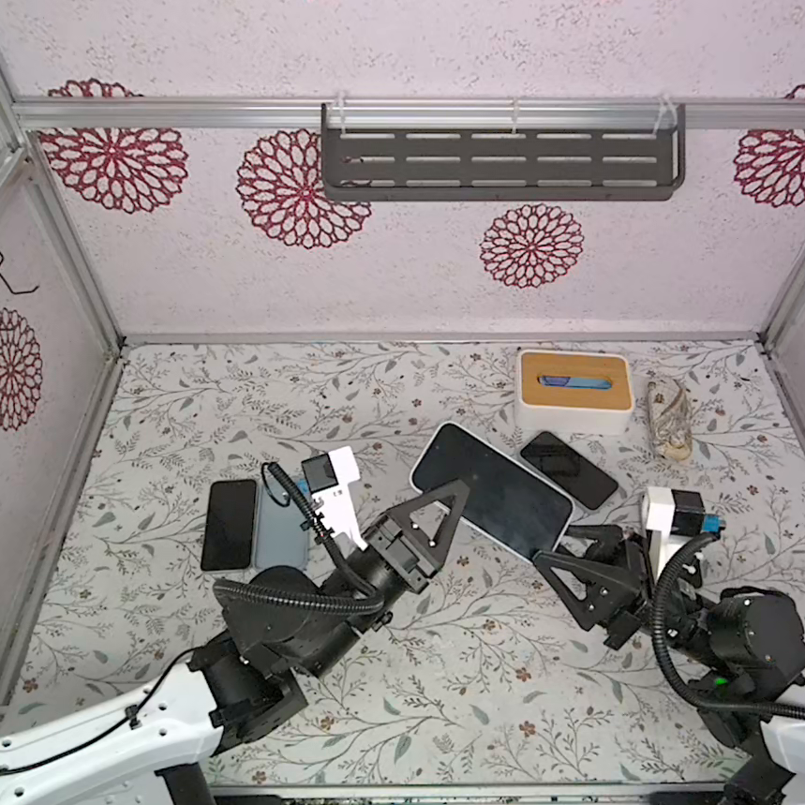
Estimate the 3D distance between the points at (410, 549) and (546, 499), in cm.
14.4
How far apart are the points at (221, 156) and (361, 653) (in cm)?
71.5
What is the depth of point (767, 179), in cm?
105.2
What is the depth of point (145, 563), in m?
0.96
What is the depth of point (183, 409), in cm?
114.3
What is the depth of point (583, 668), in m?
0.88
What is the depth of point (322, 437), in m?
1.11
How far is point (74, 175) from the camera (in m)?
1.02
